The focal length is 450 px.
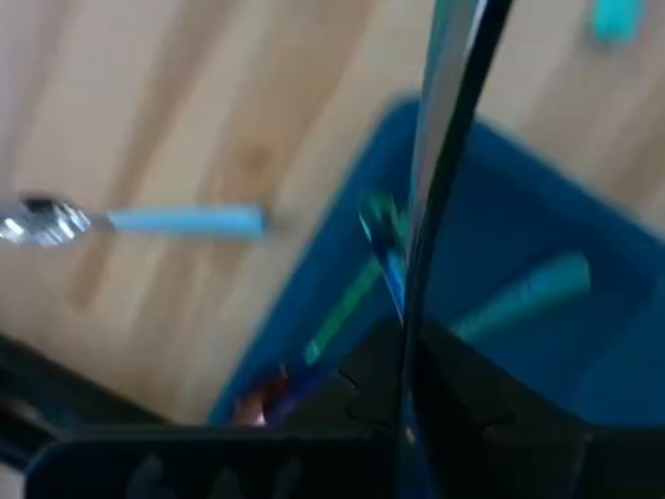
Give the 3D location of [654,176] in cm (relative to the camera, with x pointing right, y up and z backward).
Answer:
(16.3, 3.7, -21.5)

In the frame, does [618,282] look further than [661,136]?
Yes

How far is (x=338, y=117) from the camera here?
23.1cm

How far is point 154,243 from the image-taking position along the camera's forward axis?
26.5 cm

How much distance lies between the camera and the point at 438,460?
7.5 cm

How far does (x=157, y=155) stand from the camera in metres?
0.251

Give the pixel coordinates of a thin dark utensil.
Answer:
(450,139)

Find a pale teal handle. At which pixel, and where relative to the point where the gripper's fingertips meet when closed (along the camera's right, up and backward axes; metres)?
(194, 221), offset (-0.094, 0.036, -0.147)

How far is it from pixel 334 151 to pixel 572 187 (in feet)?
0.382

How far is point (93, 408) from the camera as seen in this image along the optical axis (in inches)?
11.17

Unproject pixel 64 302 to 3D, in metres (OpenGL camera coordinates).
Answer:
(-0.164, -0.033, -0.285)

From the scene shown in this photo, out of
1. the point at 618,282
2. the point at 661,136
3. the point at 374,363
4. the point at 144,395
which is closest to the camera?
the point at 374,363

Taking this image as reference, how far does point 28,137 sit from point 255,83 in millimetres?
133

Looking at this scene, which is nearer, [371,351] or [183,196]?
[371,351]

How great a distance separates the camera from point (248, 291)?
0.265m

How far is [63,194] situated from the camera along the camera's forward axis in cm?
26.5

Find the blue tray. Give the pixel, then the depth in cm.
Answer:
(637,319), 23.4 cm

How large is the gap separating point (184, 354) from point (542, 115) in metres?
0.244

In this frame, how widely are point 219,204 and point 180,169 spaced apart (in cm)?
2.8

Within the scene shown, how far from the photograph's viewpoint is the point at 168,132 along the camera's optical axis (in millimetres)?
246
